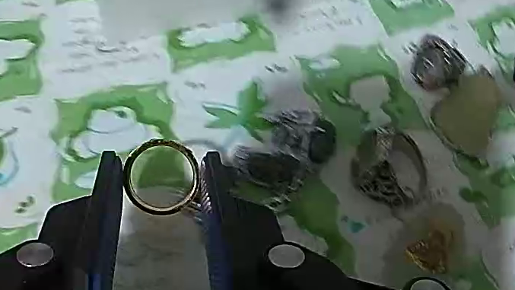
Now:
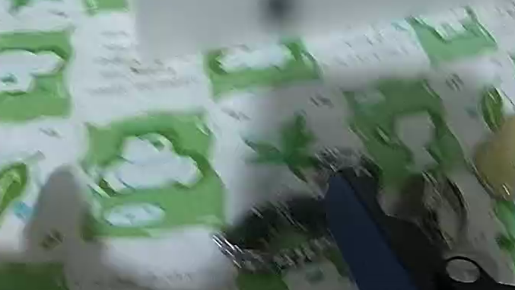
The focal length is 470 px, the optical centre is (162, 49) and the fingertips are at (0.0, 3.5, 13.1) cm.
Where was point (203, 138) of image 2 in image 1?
[164, 106]
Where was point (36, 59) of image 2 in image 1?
[10, 46]
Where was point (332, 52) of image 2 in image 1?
[287, 24]
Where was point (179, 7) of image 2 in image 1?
out of view
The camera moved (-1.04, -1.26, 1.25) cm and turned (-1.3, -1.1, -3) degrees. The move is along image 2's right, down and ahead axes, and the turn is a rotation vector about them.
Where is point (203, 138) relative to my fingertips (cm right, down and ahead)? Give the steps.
In image 1: (164, 106)
Lens distortion: small
Without the rotation = (164, 106) rotated by (1.3, 1.1, 3) degrees = (170, 95)
Disparity in y = 95 - 138 = -43 px
Pixels from centre = 95 - 49 = 46 px
Depth = (focal length * move down - pixels from centre * move ahead) / disparity = (470 * (-1.26) - 46 * 1.25) / (-43) = (-592.2 - 57.5) / (-43) = -649.7 / (-43) = 15.1 cm
Right of the camera = (x - centre x) * depth / focal length = (203 - 162) * 15.1 / 470 = 1.3 cm
Down from the camera = (y - centre y) * depth / focal length = (138 - 49) * 15.1 / 470 = 2.9 cm
Offset = (right, down, depth) - fingertips = (1.3, 2.9, 15.1) - (0.0, 3.5, 13.1) = (1.3, -0.6, 2.0) cm
Between the fingers? no
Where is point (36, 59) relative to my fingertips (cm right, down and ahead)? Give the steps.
In image 1: (10, 46)
Lens distortion: small
Without the rotation = (10, 46) rotated by (1.3, 1.1, 3) degrees = (20, 28)
Disparity in y = 28 - 59 = -31 px
Pixels from centre = 28 - 49 = -21 px
Depth = (focal length * move down - pixels from centre * move ahead) / disparity = (470 * (-1.26) - (-21) * 1.25) / (-31) = (-592.2 - (-26.25)) / (-31) = -565.95 / (-31) = 18.3 cm
Right of the camera = (x - centre x) * depth / focal length = (36 - 162) * 18.3 / 470 = -4.9 cm
Down from the camera = (y - centre y) * depth / focal length = (59 - 49) * 18.3 / 470 = 0.4 cm
Offset = (right, down, depth) - fingertips = (-4.9, 0.4, 18.3) - (0.0, 3.5, 13.1) = (-4.9, -3.1, 5.2) cm
Between the fingers? no
